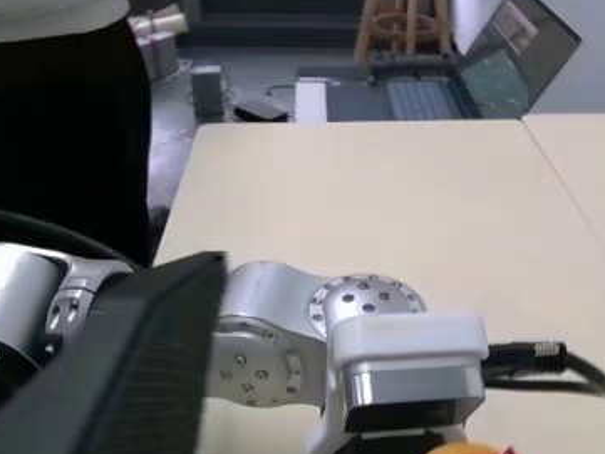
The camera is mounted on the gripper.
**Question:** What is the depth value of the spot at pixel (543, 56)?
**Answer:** 967 mm

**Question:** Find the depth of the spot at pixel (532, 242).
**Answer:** 578 mm

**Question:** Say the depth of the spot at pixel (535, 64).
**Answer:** 979 mm

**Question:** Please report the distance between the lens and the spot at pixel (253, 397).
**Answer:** 311 mm

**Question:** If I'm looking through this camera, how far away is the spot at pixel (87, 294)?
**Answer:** 322 mm

